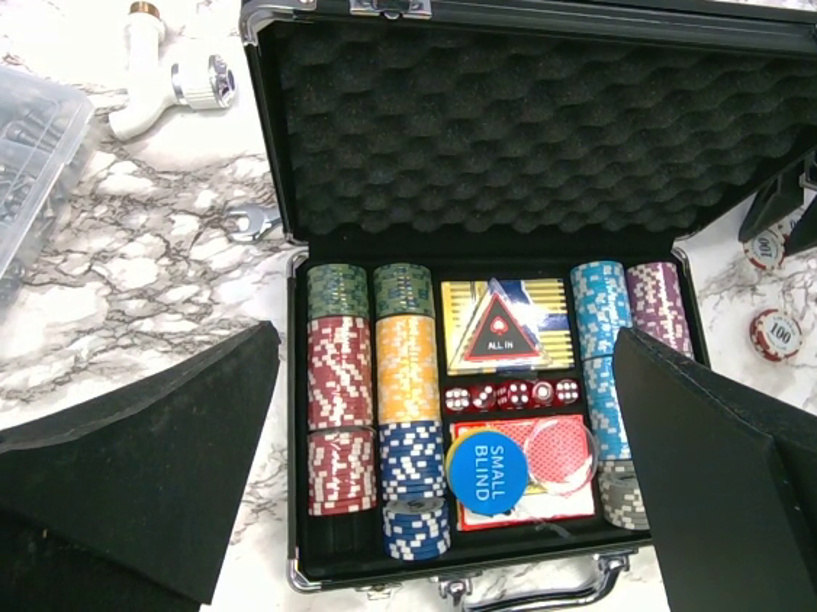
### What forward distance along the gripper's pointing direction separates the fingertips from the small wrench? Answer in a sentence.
To be level with the small wrench, the gripper must still advance 21.5 centimetres.

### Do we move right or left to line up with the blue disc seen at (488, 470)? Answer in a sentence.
Relative to the gripper, the blue disc seen at (488, 470) is on the right.

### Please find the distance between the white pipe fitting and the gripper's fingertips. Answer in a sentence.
Distance from the claw tips to the white pipe fitting is estimated at 35.2 centimetres.

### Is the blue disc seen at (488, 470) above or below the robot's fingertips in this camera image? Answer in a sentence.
The blue disc seen at (488, 470) appears below the robot's fingertips in the camera image.

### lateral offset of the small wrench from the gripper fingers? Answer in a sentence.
Relative to the jaws, the side-to-side position of the small wrench is 14.3 centimetres left.

